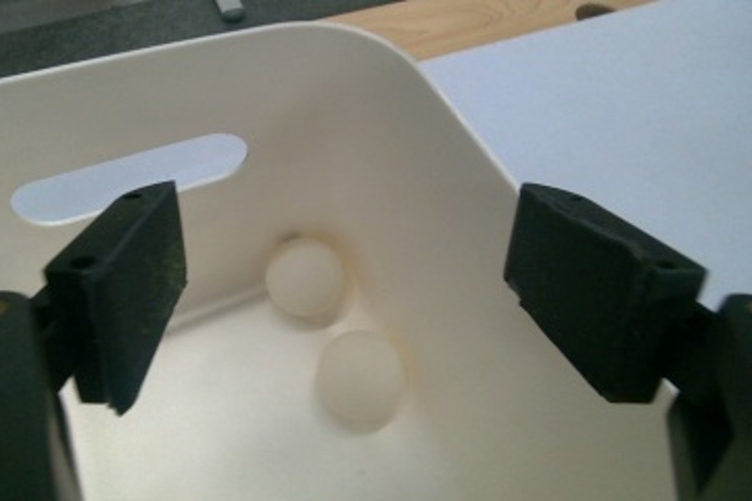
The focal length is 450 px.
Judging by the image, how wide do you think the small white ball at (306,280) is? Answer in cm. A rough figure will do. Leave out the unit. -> 4
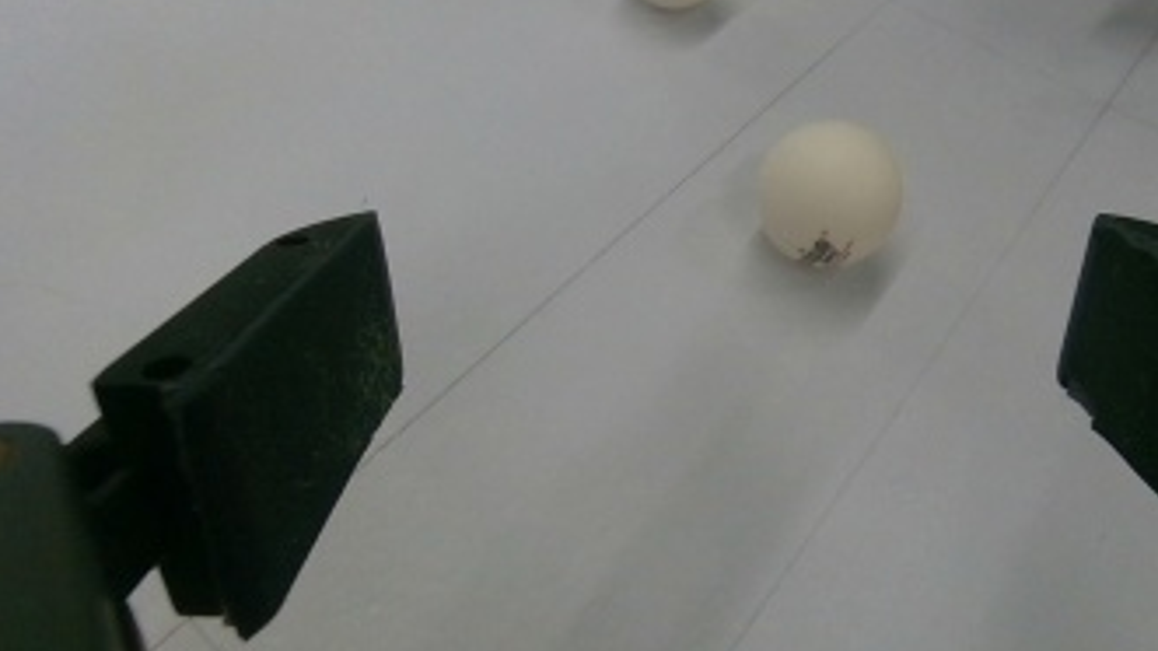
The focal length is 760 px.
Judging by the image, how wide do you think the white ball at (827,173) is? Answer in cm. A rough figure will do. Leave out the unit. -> 4
